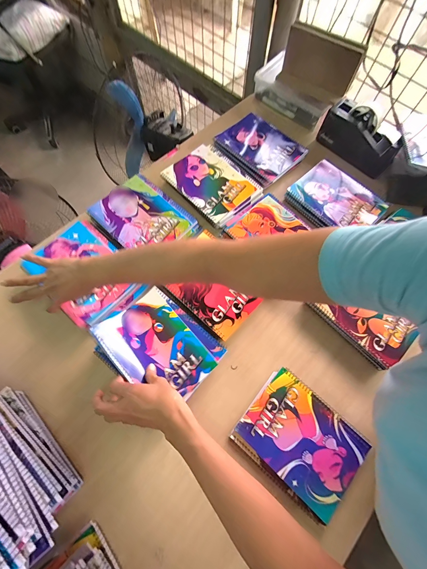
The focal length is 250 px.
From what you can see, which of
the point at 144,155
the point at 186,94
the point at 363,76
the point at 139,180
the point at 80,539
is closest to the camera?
the point at 80,539

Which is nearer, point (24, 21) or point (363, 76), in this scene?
point (363, 76)

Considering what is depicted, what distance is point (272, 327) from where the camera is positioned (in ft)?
1.696

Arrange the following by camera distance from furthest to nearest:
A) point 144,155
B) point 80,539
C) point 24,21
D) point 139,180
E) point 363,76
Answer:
1. point 24,21
2. point 144,155
3. point 363,76
4. point 139,180
5. point 80,539

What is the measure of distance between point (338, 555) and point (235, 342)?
0.356 metres

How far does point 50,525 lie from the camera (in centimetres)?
32.2

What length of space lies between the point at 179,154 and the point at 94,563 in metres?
0.840

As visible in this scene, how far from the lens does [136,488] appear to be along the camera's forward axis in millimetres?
440

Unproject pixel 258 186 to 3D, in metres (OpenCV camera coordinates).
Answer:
(0.114, -0.248, 0.636)

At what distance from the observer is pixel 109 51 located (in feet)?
5.029

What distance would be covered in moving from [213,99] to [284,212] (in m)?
0.886

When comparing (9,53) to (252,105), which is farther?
(9,53)

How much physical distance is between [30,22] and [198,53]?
1.171 meters

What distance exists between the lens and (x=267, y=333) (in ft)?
1.697

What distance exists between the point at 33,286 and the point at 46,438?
254 millimetres

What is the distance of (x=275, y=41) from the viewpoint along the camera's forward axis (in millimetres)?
808

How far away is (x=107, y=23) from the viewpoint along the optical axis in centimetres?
136.3

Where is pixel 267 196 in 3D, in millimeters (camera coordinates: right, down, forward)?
(134, -219, 628)

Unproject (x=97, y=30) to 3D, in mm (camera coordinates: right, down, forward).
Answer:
(-679, -1487, 1476)

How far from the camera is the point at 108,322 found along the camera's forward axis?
0.455 metres

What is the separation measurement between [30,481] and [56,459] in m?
0.060

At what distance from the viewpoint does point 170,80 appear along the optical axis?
1.370 meters

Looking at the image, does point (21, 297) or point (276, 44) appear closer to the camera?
point (21, 297)
